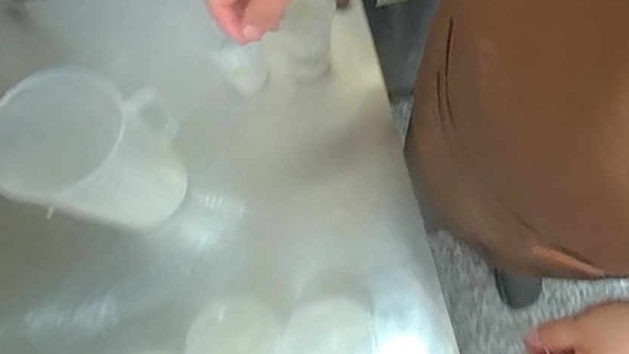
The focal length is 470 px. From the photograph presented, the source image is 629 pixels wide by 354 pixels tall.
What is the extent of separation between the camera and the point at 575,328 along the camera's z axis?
17.57 inches

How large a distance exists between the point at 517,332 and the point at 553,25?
125.5 cm

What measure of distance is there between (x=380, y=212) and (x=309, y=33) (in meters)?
0.251

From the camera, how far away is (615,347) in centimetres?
41.4

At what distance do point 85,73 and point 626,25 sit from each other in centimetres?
50.4

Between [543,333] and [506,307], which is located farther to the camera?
[506,307]

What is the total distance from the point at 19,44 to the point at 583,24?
0.795 metres

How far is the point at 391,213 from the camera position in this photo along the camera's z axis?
629 mm

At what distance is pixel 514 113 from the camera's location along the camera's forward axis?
0.290 metres

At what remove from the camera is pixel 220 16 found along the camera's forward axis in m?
0.417

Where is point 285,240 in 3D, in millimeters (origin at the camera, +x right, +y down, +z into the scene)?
(-36, 83, 635)

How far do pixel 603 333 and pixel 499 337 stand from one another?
939 millimetres

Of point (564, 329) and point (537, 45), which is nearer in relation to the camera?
point (537, 45)

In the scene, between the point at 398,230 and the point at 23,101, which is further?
the point at 398,230

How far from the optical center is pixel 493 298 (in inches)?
51.65

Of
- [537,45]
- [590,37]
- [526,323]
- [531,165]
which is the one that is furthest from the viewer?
[526,323]

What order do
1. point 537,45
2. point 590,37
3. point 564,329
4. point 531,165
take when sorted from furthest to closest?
point 564,329 > point 531,165 > point 537,45 > point 590,37

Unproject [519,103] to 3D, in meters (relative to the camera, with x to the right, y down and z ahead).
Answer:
(0.127, -0.046, 0.279)

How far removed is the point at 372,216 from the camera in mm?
631

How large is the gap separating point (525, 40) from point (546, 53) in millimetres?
13

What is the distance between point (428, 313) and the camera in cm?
58.1

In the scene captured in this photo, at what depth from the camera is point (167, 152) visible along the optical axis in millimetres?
639

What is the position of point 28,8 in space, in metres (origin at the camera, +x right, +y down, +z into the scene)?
(-0.424, -0.253, 0.743)
